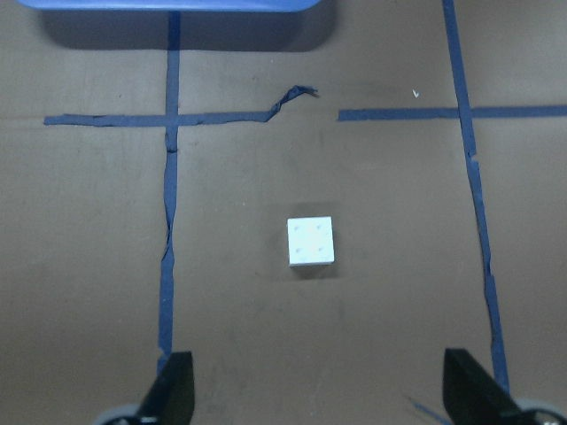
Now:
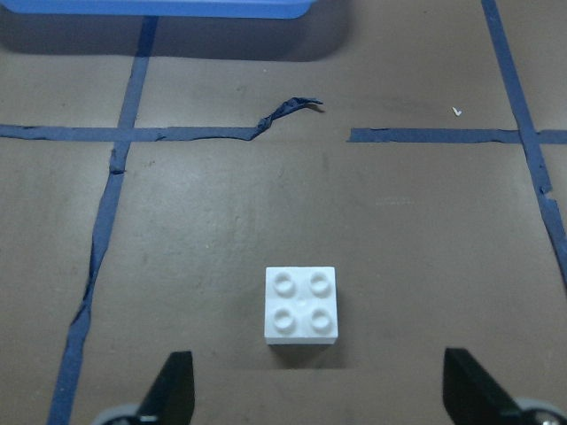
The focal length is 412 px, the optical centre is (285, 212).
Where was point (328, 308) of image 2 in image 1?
[327, 244]
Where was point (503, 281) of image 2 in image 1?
[438, 218]
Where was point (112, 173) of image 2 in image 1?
[168, 152]
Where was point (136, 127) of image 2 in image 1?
[180, 113]
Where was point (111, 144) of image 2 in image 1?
[163, 129]
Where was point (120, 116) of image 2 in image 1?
[165, 105]
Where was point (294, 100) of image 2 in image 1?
[296, 87]
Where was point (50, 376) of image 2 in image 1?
[155, 292]
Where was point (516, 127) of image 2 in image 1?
[456, 105]
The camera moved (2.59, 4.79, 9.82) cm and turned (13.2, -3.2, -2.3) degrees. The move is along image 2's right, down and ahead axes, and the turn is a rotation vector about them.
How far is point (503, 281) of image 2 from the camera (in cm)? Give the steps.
Same point in image 1: (438, 218)
Lens distortion: small
With the camera's turn undone = (438, 218) rotated by (-13.2, 3.2, 2.3) degrees = (468, 323)
Shift in y = 323 - 281 = 42 px
Pixels from centre = 323 - 212 = 111 px
Depth = (focal length * move down - pixels from centre * move ahead) / shift = (412 * 4.79 - 111 * 9.82) / 42 = (1973.48 - 1090.02) / 42 = 883.46 / 42 = 21.0 cm
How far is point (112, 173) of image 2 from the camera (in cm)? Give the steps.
Same point in image 1: (168, 152)
Lens distortion: small
With the camera's turn undone = (168, 152) rotated by (-13.2, 3.2, 2.3) degrees = (194, 243)
Shift in x = 194 - 112 = 82 px
Pixels from centre = 194 - 285 = -91 px
Depth = (focal length * move right - pixels from centre * move ahead) / shift = (412 * 2.59 - (-91) * 9.82) / 82 = (1067.08 - (-893.62)) / 82 = 1960.7 / 82 = 23.9 cm
